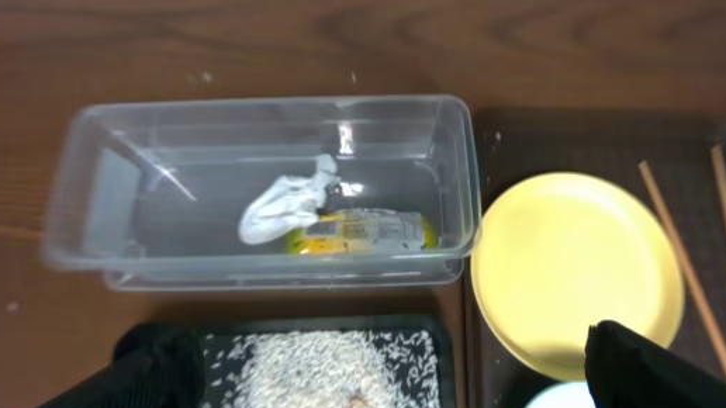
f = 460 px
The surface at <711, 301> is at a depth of 39cm.
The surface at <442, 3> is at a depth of 52cm.
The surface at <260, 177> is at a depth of 46cm.
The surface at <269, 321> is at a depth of 41cm.
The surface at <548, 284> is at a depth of 40cm.
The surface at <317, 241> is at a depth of 41cm.
